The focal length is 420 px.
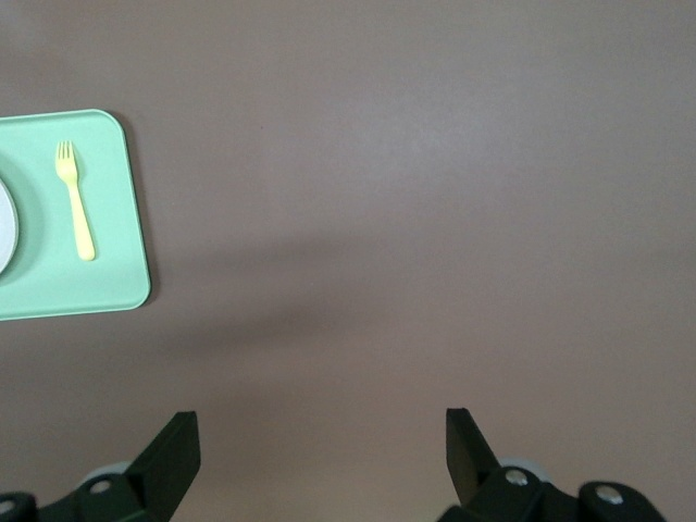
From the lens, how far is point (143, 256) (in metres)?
0.568

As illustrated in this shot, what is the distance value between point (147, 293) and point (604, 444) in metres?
0.687

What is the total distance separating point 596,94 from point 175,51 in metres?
0.531

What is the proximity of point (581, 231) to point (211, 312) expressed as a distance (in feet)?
1.679

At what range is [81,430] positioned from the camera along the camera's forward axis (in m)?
0.620

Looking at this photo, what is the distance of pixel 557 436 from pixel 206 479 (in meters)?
0.524

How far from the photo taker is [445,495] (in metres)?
0.627

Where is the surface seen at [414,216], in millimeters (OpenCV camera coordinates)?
(84, -60, 555)

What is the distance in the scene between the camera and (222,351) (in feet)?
1.948

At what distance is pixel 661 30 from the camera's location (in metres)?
0.509

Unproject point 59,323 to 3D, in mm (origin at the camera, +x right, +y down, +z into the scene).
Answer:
(-414, 86, 591)

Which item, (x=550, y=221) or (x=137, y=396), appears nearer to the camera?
(x=550, y=221)

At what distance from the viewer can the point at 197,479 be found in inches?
24.83

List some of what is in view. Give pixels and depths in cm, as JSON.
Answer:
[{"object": "fork", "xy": [73, 201], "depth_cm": 55.7}]

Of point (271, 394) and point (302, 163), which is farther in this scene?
point (271, 394)

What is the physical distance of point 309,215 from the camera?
1.829ft

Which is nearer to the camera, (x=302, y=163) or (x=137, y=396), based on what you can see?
(x=302, y=163)

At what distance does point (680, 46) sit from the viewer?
51.1 centimetres
